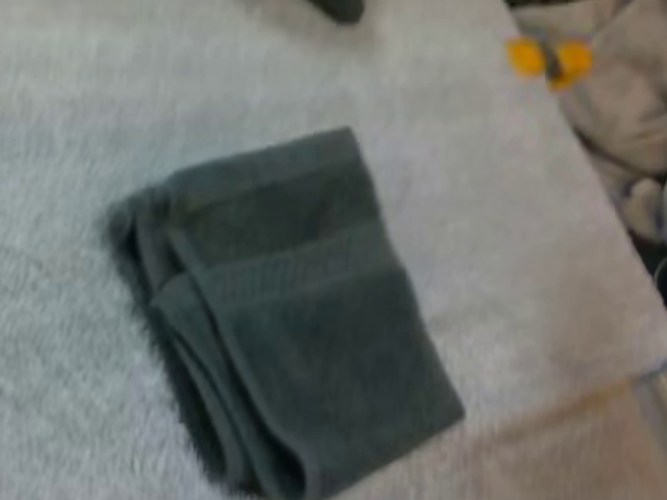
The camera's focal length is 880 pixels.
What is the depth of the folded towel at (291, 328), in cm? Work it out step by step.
Actual size ~ 15.1 cm
Opposite edges: (224, 159), (352, 483)
Size in pixels = sqrt((352 - 224)**2 + (483 - 159)**2) = 348 px
Depth = focal length * actual size / size in pixels = 880 * 15.1 / 348 = 38.2 cm
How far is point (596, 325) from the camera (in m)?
0.55
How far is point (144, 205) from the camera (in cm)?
36.6
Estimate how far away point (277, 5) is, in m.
0.50
